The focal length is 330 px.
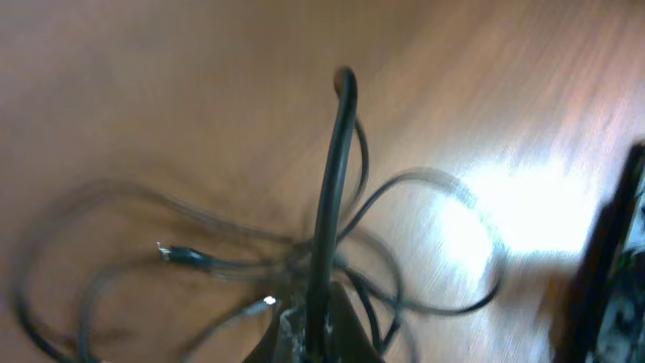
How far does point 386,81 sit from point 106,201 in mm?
317

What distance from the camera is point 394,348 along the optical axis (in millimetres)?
298

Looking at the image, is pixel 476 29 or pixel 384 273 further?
pixel 476 29

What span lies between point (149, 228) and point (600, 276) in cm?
46.6

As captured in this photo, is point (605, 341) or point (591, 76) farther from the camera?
point (591, 76)

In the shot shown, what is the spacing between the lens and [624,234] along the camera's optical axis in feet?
1.131

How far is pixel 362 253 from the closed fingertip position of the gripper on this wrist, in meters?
0.230

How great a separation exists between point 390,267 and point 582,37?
45.1 centimetres

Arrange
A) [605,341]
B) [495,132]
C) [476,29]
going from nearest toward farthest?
1. [605,341]
2. [495,132]
3. [476,29]

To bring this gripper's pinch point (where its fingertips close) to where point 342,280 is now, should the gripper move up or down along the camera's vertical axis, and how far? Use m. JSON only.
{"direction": "down", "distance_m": 0.059}

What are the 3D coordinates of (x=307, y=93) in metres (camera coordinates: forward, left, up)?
(0.363, 0.017, 0.099)

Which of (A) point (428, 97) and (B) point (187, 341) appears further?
(A) point (428, 97)

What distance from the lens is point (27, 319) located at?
25.8cm

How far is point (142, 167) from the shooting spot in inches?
12.15

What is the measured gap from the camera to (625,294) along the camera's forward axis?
1.039 feet

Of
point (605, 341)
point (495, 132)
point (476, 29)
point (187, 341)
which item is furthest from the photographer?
point (476, 29)

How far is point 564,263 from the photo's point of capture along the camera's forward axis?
35.3 cm

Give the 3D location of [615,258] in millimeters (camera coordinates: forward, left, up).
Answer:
(337, -304, -79)

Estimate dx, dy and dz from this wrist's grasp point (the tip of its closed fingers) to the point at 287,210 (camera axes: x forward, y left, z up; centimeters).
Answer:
(22.4, 3.4, 0.6)

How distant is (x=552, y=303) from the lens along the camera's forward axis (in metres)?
0.337

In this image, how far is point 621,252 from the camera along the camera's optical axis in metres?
0.334

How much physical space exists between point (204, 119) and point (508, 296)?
35.9 centimetres

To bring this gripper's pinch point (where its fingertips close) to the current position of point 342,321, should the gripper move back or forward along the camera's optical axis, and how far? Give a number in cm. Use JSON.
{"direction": "back", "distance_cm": 2.7}

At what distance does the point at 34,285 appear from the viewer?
26.5 centimetres

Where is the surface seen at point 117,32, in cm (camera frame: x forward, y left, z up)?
(34.6, 22.0, 16.0)

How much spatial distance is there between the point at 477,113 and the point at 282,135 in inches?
9.33

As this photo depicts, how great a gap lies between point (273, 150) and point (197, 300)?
0.157 m
